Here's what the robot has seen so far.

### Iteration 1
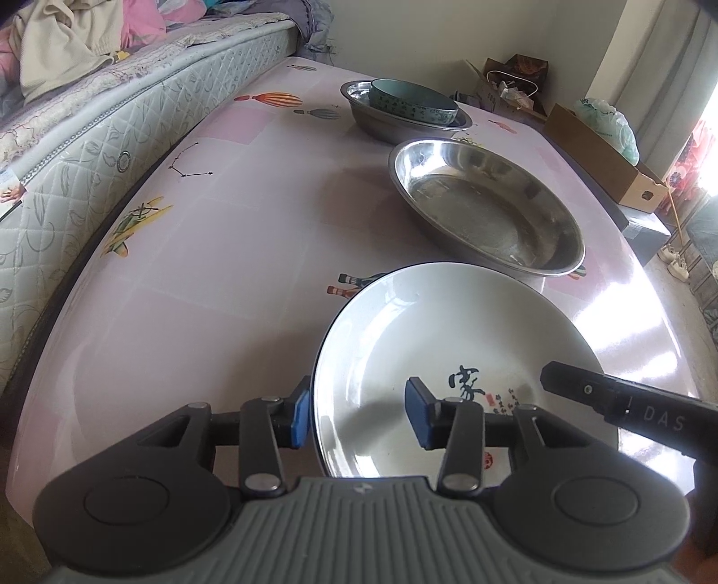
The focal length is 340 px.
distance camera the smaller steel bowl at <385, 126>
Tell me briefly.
Estimated at 34.1 centimetres.

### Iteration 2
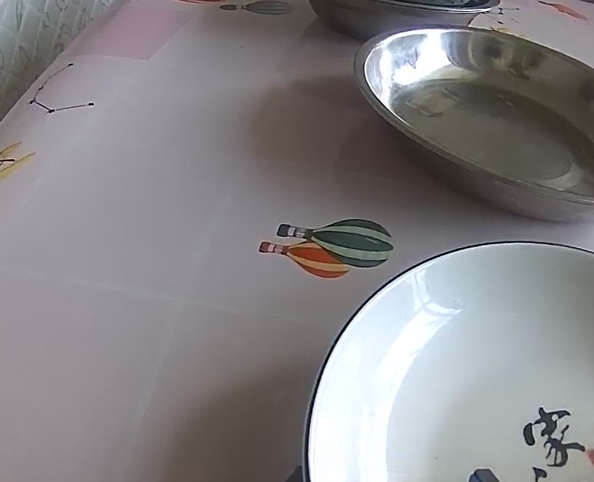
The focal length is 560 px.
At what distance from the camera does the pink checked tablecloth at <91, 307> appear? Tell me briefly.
That's 21.5 centimetres.
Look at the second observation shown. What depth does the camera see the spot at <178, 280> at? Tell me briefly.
Depth: 22.8 centimetres.
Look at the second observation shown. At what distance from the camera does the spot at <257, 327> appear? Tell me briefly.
It's about 21.2 centimetres away.
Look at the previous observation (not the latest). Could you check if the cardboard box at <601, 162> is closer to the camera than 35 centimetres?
No
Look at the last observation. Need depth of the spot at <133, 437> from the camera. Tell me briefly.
17.5 centimetres or so.
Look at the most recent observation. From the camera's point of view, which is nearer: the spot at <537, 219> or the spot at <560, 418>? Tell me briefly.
The spot at <560, 418> is closest.
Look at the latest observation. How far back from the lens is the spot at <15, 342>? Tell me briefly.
Roughly 20.1 centimetres from the viewpoint.
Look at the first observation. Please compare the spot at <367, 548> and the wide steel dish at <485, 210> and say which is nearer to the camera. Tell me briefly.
The nearer one is the spot at <367, 548>.
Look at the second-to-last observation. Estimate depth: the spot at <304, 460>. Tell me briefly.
It's 14.5 centimetres away.
